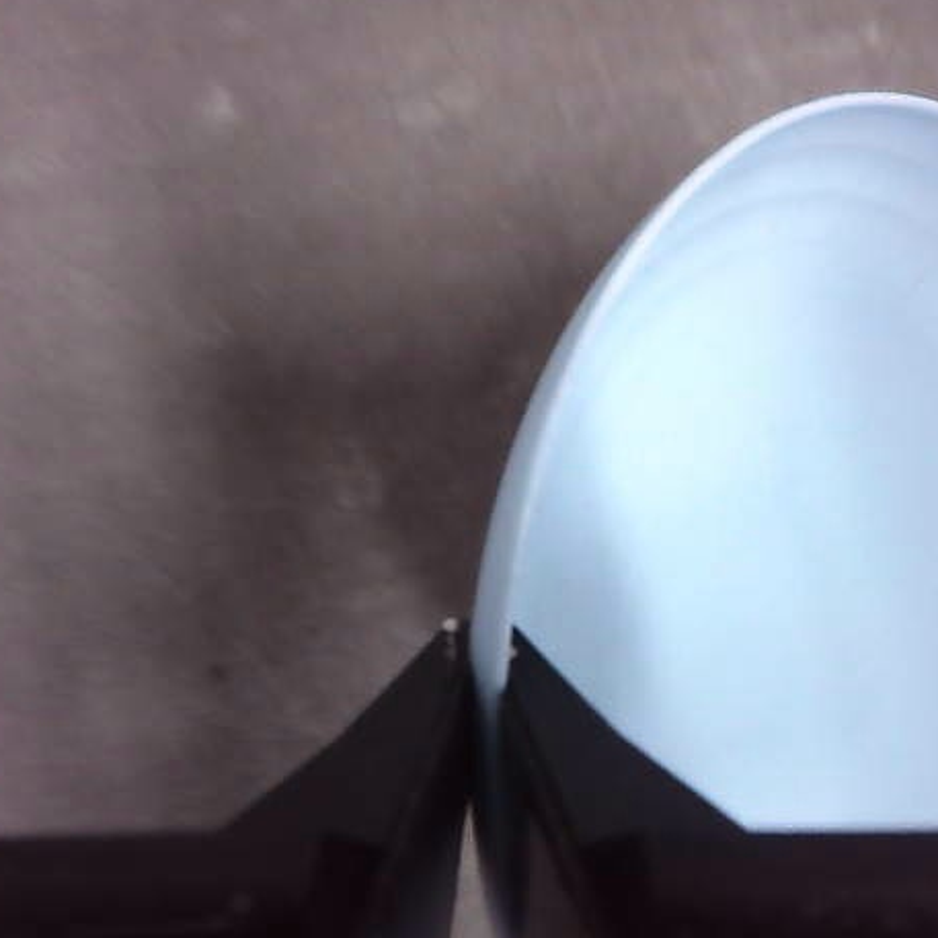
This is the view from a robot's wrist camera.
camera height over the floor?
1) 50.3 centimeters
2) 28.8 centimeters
2
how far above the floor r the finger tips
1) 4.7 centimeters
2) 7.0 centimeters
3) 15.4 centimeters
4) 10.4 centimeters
3
